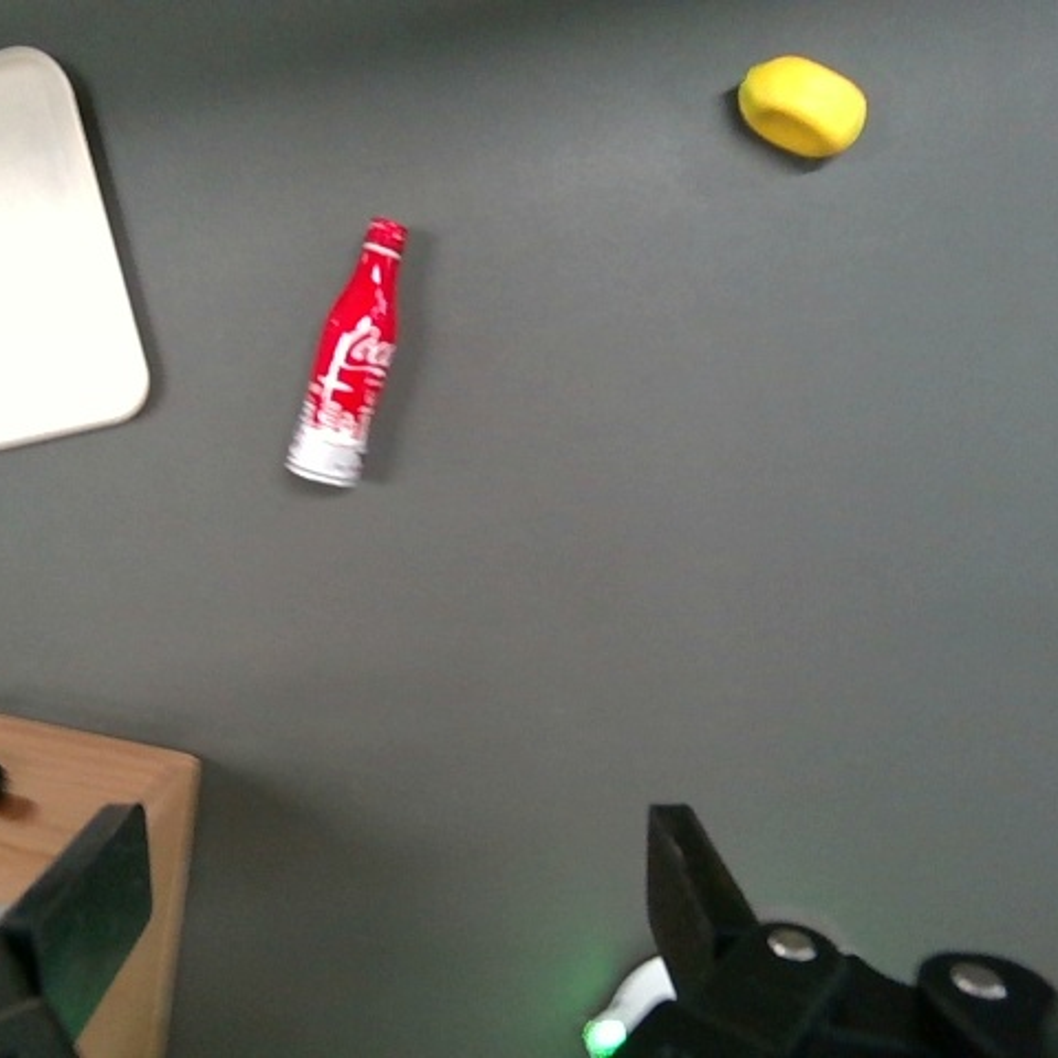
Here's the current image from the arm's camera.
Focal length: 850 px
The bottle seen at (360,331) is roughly 0.051 meters across.
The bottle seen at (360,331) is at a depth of 0.585 meters.
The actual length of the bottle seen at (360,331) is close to 0.188 meters.
